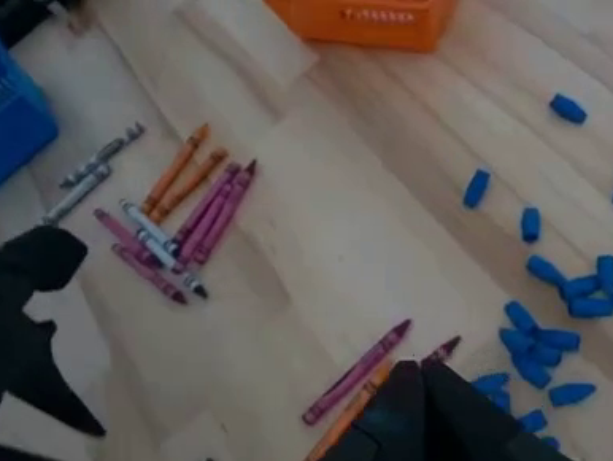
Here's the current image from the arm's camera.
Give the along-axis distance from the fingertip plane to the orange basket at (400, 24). around 32.3 cm
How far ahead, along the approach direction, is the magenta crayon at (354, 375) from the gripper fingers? around 19.2 cm
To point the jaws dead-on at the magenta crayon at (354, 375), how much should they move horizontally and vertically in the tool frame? left: 1.9 cm; down: 11.1 cm
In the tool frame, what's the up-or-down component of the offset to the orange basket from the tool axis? up: 10.4 cm
